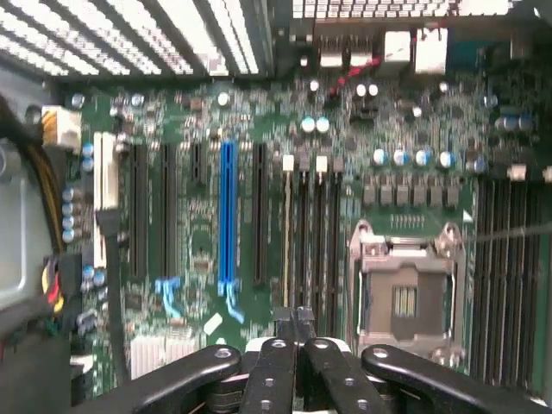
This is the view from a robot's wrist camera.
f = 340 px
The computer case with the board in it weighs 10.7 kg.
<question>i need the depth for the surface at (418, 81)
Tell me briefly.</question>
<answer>Approximately 205 mm.</answer>
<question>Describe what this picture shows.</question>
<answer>A black gripper reaches over a green circuit board with a silver processor socket, several long slots and many small components, inside a computer case.</answer>
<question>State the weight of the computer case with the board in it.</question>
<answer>10.7 kg</answer>
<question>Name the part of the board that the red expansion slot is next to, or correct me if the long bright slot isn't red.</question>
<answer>The long bright slot is blue, not red.</answer>
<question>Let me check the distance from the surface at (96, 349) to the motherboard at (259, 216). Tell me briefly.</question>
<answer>151 mm or so.</answer>
